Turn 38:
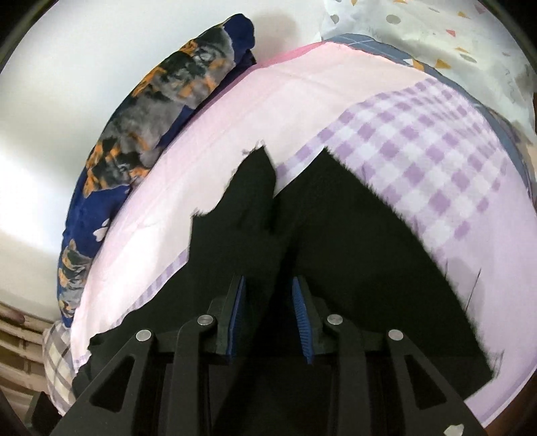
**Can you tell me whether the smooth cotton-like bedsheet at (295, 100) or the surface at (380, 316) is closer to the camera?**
The surface at (380, 316)

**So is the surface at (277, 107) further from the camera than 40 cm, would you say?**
No

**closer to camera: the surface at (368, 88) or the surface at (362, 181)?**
The surface at (362, 181)

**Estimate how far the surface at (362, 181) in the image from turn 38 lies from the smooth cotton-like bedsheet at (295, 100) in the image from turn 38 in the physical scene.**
13.9 cm

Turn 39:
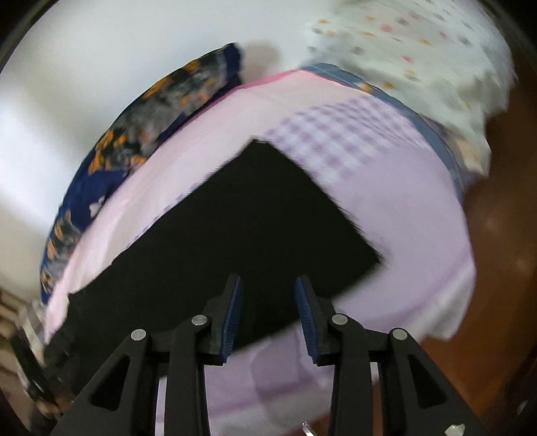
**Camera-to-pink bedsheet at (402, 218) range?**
14.1 cm

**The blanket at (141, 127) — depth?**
35.6 cm

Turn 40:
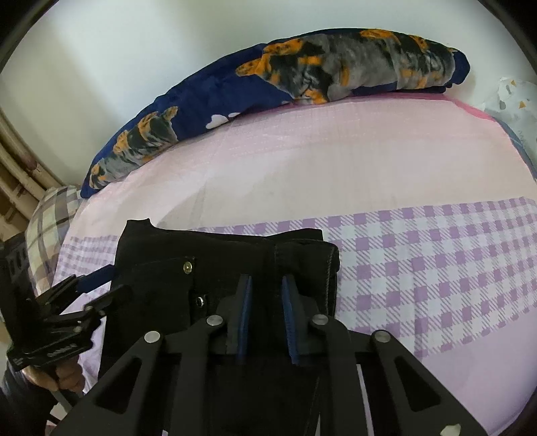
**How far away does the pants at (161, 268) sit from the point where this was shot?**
16.4 cm

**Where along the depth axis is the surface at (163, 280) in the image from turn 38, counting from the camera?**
20.0 cm

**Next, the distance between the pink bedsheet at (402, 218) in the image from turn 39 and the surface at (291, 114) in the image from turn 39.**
21.2 cm

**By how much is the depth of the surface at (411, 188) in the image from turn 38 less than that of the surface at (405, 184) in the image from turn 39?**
4.7 cm

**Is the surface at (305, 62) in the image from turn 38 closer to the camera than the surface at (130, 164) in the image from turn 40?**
Yes

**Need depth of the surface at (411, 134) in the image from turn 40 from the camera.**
21.6 cm

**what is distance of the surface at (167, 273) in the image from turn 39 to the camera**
19.9 cm

